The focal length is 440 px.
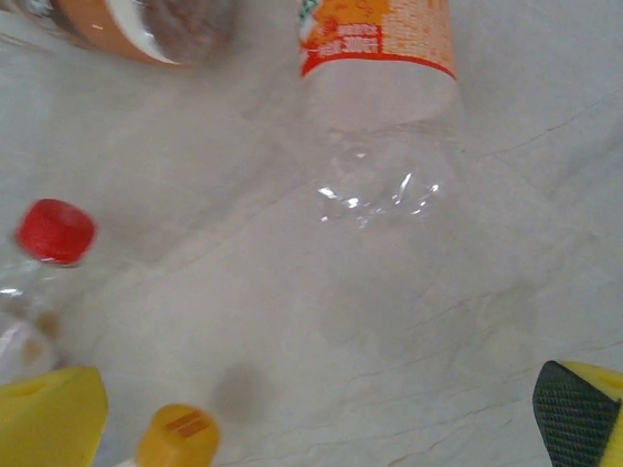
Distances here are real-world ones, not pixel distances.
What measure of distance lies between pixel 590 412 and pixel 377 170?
8.4 centimetres

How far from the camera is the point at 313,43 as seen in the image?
0.141 meters

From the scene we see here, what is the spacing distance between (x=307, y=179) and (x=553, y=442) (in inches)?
5.52

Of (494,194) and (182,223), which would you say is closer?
(494,194)

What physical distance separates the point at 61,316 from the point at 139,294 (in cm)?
5.3

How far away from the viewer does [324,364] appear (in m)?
0.197

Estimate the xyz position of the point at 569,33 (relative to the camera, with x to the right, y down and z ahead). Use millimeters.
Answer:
(103, -80, 170)

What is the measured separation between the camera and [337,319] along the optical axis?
0.195m

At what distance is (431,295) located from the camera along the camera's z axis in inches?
7.24

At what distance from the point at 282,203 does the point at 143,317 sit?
0.095m

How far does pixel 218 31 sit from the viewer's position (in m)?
0.199

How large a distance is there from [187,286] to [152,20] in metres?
0.120

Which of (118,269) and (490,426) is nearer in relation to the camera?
(490,426)

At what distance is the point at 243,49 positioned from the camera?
0.210 metres

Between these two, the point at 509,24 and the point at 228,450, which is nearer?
the point at 509,24

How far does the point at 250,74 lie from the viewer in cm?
20.9

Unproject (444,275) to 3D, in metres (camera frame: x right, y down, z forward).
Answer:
(0.056, 0.018, 0.182)

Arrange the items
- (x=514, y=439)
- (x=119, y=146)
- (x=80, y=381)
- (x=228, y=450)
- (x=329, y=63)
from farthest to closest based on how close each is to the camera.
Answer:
(x=119, y=146), (x=228, y=450), (x=514, y=439), (x=329, y=63), (x=80, y=381)

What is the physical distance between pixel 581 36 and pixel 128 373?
259 millimetres

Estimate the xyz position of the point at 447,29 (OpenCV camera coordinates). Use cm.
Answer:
(4.8, -7.2, 15.0)

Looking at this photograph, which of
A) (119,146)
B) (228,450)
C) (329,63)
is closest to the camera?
(329,63)

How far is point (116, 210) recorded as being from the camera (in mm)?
229

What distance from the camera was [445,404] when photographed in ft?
0.596
